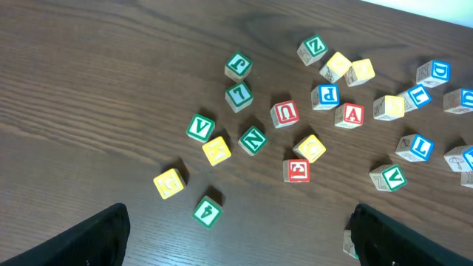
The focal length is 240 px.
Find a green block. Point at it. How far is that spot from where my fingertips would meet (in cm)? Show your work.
Where the fingertips would meet: pixel (235, 218), depth ≈ 9.5 cm
Green block: pixel (208, 211), depth ≈ 30.9 cm
Ahead = object depth - fingertip depth = 30.9 - 9.5 = 21.4 cm
Right of the fingertips ≈ -3.7 cm
Down from the fingertips ≈ 6.7 cm
Distance = √(ahead² + right² + down²) = √(21.4² + (-3.7)² + 6.7²) = 22.7 cm
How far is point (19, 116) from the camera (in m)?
0.34
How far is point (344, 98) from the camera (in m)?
0.38
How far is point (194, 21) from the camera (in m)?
0.39
